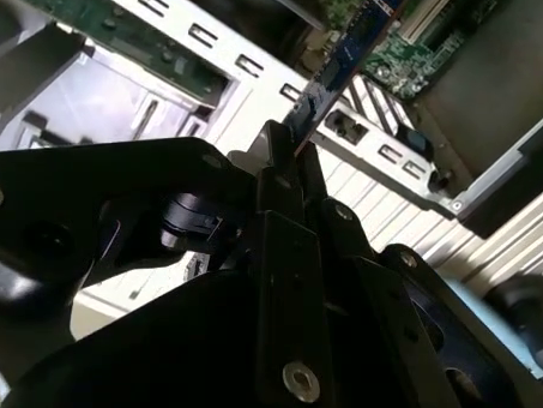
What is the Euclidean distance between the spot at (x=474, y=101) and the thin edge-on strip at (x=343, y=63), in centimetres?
Roughly 19.5 centimeters in a straight line.
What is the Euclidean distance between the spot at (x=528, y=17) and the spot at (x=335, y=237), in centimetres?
Roughly 26.9 centimeters in a straight line.
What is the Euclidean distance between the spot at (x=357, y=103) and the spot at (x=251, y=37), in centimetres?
Roughly 10.3 centimeters in a straight line.
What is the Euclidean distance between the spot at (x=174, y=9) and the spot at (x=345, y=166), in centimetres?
Roughly 26.3 centimeters in a straight line.
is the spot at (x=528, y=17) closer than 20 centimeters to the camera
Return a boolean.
false
